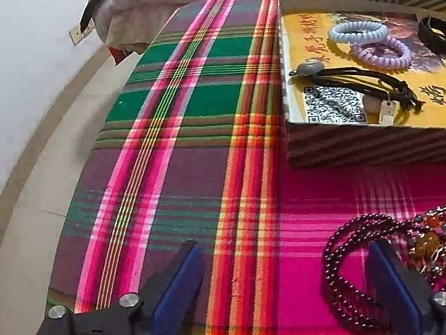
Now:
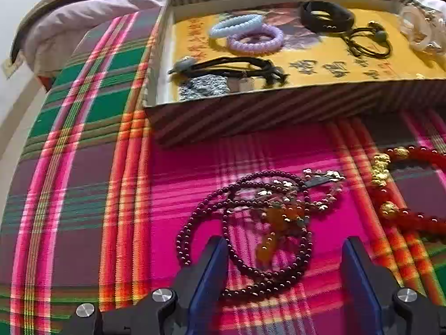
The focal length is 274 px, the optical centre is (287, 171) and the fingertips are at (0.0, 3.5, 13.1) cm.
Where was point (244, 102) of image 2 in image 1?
[404, 137]
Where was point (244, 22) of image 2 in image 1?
[370, 31]
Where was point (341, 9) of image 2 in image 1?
out of view
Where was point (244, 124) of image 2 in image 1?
[386, 155]
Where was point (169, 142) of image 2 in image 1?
[304, 162]
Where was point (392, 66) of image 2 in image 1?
out of view
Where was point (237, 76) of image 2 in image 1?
[372, 94]
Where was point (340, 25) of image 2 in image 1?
out of view
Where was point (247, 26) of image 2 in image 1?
[374, 36]
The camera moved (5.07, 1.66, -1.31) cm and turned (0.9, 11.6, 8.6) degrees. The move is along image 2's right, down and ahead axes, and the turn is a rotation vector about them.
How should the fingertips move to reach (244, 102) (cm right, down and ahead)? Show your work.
Match in image 1: (404, 137)
Lens distortion: too large to triangulate
Depth by eye ≈ 14.6 cm
Right of the camera ≈ -2.4 cm
Down from the camera ≈ -3.8 cm
From the fingertips = (right, down, depth) - fingertips = (-2.4, -3.8, 14.6) - (0.0, 3.5, 13.1) = (-2.4, -7.3, 1.5) cm
If I closed now, would that point be between the fingertips? no
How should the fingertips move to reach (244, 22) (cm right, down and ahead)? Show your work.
Match in image 1: (370, 31)
Lens distortion: too large to triangulate
Depth by eye ≈ 25.1 cm
Right of the camera ≈ -4.4 cm
Down from the camera ≈ -15.3 cm
From the fingertips = (right, down, depth) - fingertips = (-4.4, -15.3, 25.1) - (0.0, 3.5, 13.1) = (-4.4, -18.8, 12.0) cm
If I closed now, would that point be between the fingertips? no
